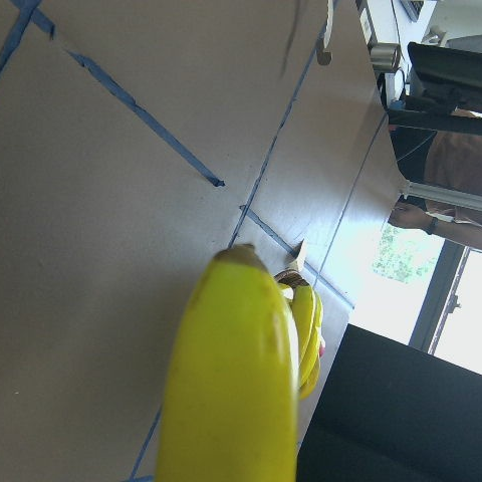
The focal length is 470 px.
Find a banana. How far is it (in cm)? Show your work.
Position in the image: (229, 411)
Opposite edges: (170, 363), (297, 366)
Span in the image = sqrt((297 - 170)^2 + (366 - 363)^2) = 127 px
True span ≈ 3.3 cm
Distance from the camera = focal length * true span / span in the image = 470 * 3.3 / 127 = 12.2 cm
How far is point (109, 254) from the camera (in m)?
0.461
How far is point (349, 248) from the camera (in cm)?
113.4
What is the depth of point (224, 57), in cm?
52.0
